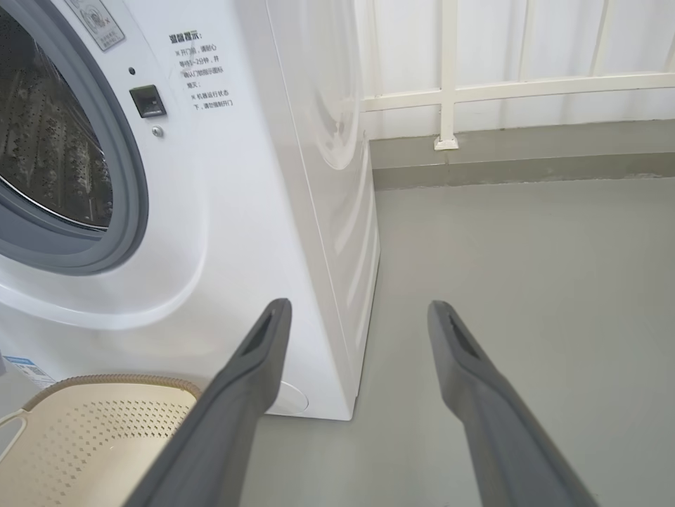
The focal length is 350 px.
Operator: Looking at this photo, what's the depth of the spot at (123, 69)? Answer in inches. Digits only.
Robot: 10
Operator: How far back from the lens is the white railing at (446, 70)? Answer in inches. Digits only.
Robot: 33
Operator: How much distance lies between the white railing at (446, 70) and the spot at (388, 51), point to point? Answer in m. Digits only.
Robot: 0.16
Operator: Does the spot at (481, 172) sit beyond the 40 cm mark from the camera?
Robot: Yep.
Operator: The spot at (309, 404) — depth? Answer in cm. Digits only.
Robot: 46
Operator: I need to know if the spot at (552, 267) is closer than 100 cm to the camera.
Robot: Yep.
